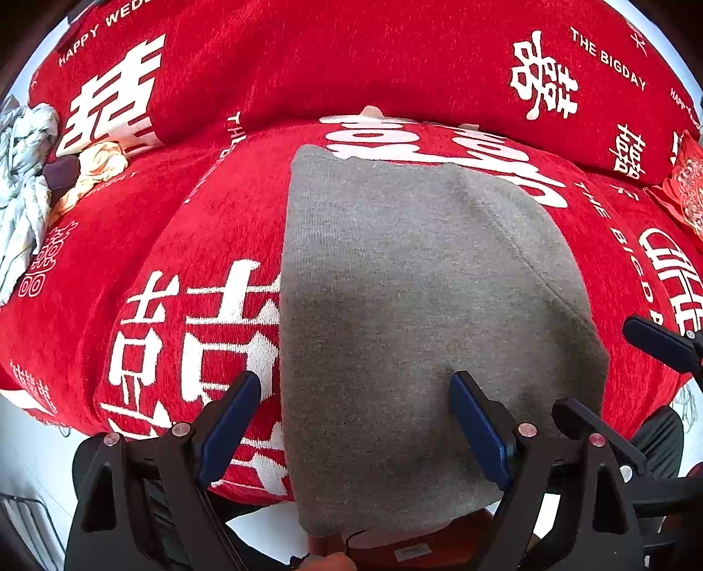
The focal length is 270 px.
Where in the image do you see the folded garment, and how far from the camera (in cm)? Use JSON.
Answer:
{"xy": [409, 316], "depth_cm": 13.5}

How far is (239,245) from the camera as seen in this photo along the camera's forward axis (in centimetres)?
22.1

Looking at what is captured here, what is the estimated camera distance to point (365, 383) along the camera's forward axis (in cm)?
12.0

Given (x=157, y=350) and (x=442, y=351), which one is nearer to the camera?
(x=442, y=351)

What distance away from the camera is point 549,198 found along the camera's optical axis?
26.9 cm

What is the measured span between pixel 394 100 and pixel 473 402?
1.519ft

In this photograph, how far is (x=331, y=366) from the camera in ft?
0.41

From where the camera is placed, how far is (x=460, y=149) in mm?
335

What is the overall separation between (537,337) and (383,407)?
0.306ft

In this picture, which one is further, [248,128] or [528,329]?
[248,128]

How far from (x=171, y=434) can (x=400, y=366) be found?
100mm

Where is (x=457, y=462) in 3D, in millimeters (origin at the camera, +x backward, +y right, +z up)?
(-104, 49, -76)

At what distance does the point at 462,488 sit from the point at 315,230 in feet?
0.53

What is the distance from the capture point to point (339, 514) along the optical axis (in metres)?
0.10

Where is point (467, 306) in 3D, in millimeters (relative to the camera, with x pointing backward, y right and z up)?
(-138, 61, -3)

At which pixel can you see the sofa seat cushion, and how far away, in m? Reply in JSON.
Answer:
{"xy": [185, 246], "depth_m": 0.232}

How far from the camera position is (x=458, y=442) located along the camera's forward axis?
108mm

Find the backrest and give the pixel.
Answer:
(352, 62)

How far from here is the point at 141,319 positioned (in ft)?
0.64

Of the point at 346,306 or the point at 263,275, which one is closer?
the point at 346,306
